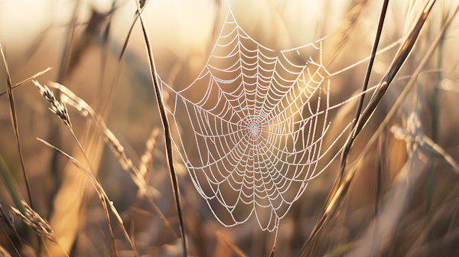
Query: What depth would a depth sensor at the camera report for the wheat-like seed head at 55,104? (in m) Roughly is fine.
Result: 0.23
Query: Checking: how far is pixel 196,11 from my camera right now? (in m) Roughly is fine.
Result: 0.32
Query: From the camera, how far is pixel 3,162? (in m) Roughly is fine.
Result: 0.31
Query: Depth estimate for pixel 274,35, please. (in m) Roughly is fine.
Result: 0.34
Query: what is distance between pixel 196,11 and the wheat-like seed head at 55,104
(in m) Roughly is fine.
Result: 0.18
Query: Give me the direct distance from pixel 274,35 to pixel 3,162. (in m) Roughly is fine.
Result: 0.35
